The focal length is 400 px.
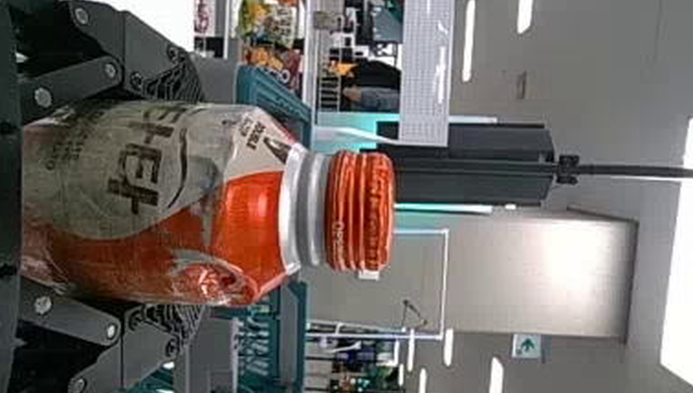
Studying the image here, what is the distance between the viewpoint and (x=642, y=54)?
7.873 feet

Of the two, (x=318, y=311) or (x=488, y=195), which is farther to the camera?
(x=318, y=311)

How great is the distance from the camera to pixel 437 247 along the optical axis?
7.667ft

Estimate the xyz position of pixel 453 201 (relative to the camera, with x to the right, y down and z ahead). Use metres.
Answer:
(0.451, 0.020, 1.662)

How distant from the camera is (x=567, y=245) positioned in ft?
7.521

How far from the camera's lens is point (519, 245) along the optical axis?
2.304m

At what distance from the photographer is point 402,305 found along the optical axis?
2.364 metres

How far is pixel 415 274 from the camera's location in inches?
92.59

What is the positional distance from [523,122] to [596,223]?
2.001m

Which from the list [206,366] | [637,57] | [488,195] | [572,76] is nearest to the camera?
[206,366]

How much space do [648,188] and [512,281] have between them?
3.066 feet

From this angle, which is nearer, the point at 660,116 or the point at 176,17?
the point at 176,17

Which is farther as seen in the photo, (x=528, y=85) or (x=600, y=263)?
(x=528, y=85)

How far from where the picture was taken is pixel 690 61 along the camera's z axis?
79.98 inches

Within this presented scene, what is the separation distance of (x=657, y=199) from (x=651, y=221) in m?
0.127

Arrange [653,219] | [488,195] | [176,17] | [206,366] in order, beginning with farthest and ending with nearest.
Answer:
[653,219], [488,195], [176,17], [206,366]

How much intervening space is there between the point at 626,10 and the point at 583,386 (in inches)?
102.20

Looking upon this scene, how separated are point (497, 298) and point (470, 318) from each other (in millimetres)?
203

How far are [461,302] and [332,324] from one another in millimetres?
774

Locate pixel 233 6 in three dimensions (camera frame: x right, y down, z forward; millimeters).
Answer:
(-412, -695, 1460)

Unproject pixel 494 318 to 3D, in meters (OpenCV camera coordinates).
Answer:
(0.881, 0.729, 2.340)

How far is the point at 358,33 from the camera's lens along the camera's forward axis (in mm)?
7763

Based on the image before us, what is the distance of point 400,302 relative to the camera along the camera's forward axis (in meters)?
2.364
